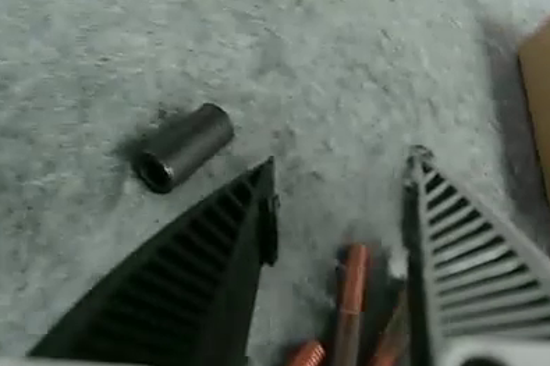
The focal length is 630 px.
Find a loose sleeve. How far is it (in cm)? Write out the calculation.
Pixel: (183, 146)
Opposite edges: (137, 177), (228, 116)
Span in the image = √((228 - 137)² + (177 - 116)²) = 110 px
Real span ≈ 3.6 cm
Depth = focal length · real span / span in the image = 630 · 3.6 / 110 = 20.6 cm
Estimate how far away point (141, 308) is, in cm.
9.1
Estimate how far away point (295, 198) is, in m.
0.229
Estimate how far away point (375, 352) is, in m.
0.208
